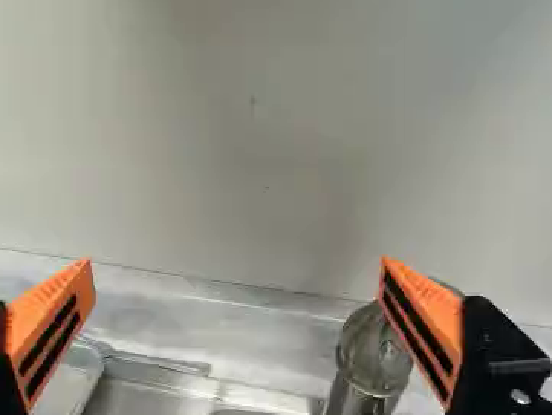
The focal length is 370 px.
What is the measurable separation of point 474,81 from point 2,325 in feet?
0.94

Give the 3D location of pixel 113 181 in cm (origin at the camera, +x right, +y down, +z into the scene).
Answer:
(-15.1, -2.4, 32.5)

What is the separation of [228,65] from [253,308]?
0.791ft

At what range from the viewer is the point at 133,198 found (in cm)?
33.4

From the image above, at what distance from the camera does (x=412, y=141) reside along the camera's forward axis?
27.9 centimetres

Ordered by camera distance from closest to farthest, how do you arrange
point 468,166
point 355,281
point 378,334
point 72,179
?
point 378,334 < point 468,166 < point 72,179 < point 355,281

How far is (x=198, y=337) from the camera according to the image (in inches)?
16.06

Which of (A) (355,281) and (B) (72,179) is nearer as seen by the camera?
(B) (72,179)

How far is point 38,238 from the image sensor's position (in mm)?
381

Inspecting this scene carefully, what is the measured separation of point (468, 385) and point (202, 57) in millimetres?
235

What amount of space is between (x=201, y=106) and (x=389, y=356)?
0.21 m

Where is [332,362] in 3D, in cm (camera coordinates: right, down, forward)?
(5.8, 16.3, 40.5)

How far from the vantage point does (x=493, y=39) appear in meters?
0.23

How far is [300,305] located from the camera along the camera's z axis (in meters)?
0.38

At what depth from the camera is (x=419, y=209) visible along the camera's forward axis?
1.029ft

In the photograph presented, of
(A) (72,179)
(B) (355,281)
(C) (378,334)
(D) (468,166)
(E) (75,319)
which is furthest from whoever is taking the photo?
(B) (355,281)

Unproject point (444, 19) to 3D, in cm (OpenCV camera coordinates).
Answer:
(10.2, -11.5, 22.8)

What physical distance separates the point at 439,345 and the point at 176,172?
0.24 meters

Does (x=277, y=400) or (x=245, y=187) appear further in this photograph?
(x=277, y=400)

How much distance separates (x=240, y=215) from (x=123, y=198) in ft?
0.38

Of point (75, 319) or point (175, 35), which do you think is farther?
point (175, 35)

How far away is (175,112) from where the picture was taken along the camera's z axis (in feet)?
0.91

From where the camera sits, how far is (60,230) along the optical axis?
370mm
